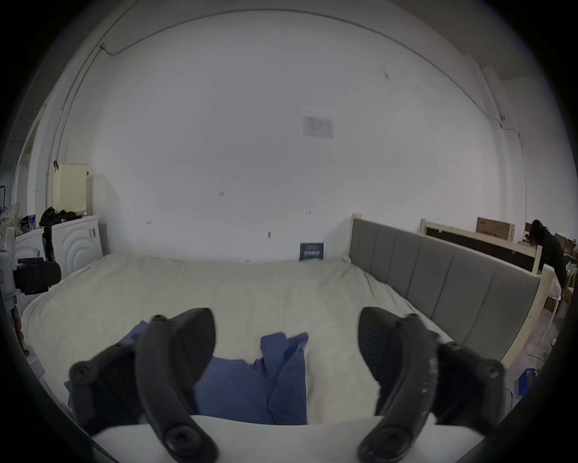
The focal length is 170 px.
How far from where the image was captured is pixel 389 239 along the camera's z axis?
0.732 meters

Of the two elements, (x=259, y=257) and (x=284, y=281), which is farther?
(x=259, y=257)

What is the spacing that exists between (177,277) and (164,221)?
1.818 feet

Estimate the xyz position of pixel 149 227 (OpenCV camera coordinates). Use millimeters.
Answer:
(-1117, -39, 1063)

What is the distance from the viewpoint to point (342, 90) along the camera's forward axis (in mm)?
1038

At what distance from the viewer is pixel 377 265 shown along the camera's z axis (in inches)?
31.62

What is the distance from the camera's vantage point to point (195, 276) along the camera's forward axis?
0.829 meters

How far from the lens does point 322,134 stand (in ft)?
3.615

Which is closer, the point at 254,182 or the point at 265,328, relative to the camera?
the point at 265,328

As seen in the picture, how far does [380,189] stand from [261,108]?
110.7cm

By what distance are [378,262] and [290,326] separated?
0.558 meters

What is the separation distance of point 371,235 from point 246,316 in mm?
764

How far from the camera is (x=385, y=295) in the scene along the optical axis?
624mm

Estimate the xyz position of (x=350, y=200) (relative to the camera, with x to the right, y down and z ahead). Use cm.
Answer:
(46.2, -24.0, 121.5)

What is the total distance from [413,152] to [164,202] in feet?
7.104

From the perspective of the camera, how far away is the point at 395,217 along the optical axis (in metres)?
1.289

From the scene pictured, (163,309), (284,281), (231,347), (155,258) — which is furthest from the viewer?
(155,258)

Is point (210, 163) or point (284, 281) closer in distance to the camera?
point (284, 281)

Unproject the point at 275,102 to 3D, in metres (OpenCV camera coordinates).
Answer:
(-0.105, -0.947, 1.014)

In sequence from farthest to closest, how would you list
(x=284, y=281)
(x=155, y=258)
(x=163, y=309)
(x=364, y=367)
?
(x=155, y=258), (x=284, y=281), (x=163, y=309), (x=364, y=367)

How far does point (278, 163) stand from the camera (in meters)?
1.109

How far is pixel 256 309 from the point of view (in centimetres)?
60.8

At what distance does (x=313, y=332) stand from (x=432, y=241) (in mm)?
520
